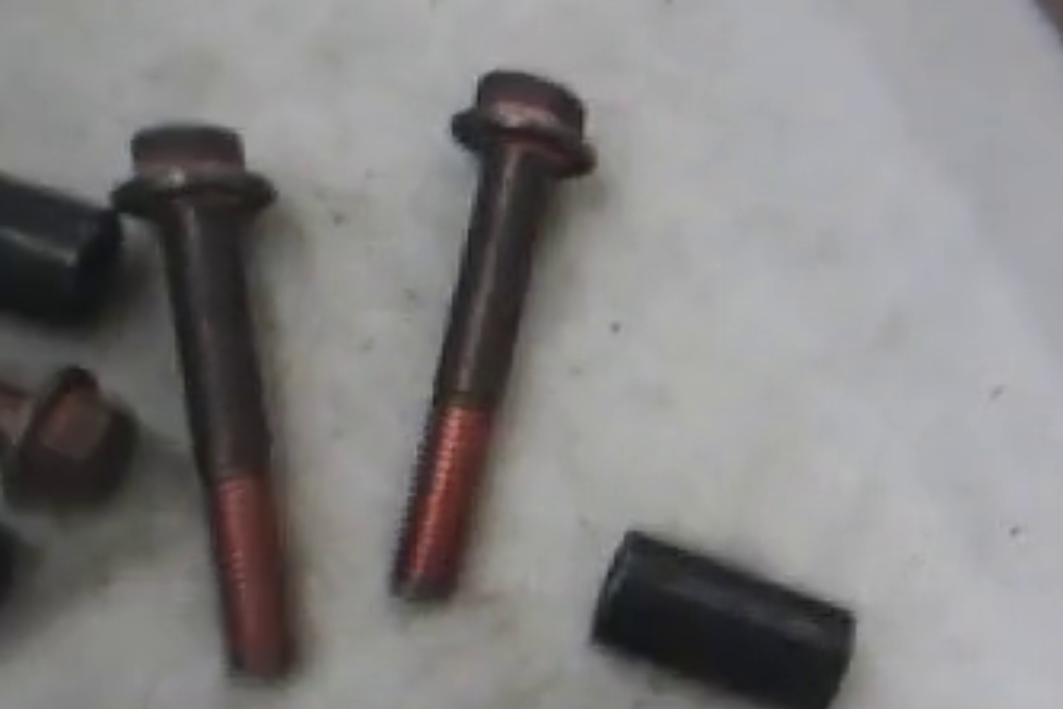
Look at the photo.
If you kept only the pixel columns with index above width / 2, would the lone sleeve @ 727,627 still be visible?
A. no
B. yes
B.
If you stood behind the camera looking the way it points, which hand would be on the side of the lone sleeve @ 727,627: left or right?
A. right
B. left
A.
